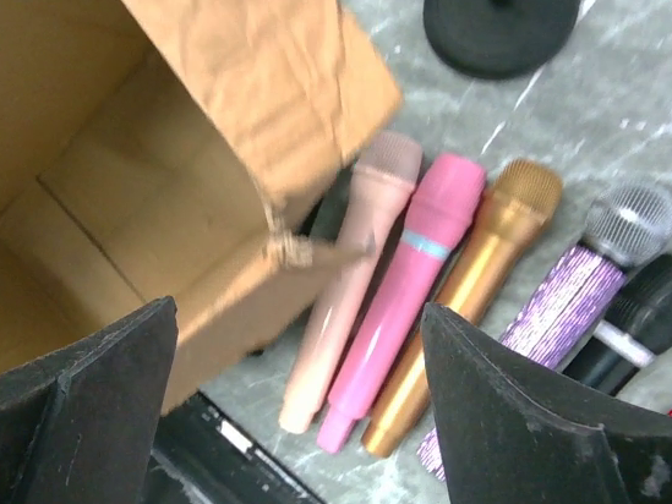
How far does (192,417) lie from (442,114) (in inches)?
12.64

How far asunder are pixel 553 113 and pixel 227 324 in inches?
11.59

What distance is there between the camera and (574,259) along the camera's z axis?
0.352 m

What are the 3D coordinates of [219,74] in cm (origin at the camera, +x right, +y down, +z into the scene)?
(-4.0, -6.1, 17.9)

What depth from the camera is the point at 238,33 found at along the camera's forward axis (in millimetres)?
180

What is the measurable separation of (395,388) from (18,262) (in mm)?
285

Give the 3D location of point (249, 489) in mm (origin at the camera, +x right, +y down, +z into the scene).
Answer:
(-72, 195, 434)

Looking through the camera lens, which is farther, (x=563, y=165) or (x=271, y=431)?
(x=271, y=431)

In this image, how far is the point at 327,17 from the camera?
7.25 inches

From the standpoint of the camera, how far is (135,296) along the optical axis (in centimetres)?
36.6

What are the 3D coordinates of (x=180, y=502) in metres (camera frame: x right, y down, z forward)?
(-0.132, 0.211, 0.443)

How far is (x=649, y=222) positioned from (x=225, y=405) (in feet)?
1.114

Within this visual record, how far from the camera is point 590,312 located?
34.7cm

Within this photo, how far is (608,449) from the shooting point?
0.179 ft

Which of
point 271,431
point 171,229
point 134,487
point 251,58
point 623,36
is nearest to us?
point 134,487

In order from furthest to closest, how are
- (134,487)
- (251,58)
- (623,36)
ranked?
(623,36) > (251,58) > (134,487)

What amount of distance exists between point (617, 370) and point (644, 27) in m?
0.239

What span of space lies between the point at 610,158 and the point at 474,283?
13.4cm

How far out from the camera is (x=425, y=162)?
409 mm

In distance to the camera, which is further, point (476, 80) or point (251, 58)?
point (476, 80)

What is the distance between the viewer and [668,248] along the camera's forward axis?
37.0 centimetres

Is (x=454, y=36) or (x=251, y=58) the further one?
(x=454, y=36)

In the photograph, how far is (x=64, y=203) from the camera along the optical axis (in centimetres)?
35.5
